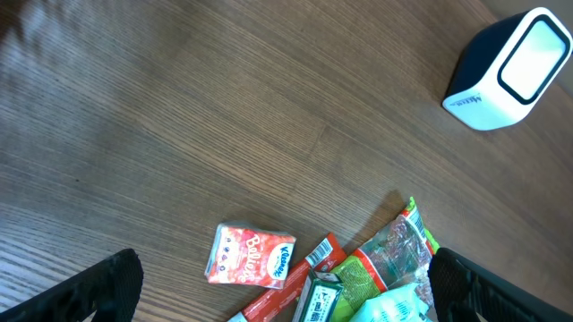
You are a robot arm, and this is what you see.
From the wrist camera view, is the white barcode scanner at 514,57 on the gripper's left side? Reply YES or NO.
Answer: NO
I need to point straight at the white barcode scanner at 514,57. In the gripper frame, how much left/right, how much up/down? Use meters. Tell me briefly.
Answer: Go 0.257 meters to the right and 0.035 meters up.
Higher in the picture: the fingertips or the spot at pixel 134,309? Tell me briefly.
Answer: The fingertips are higher in the picture.
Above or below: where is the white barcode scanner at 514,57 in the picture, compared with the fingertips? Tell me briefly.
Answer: The white barcode scanner at 514,57 appears above the fingertips in the picture.
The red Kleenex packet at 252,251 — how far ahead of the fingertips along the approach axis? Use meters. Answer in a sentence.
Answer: The forward distance from the fingertips along the approach axis to the red Kleenex packet at 252,251 is 0.128 meters.
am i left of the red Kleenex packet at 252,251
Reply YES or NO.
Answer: NO
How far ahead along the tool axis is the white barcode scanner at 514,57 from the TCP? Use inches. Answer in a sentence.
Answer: Moving straight along its axis, the tool tip reaches the level of the white barcode scanner at 514,57 after 10.7 inches.
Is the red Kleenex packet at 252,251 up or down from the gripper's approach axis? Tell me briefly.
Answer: You'd move down.
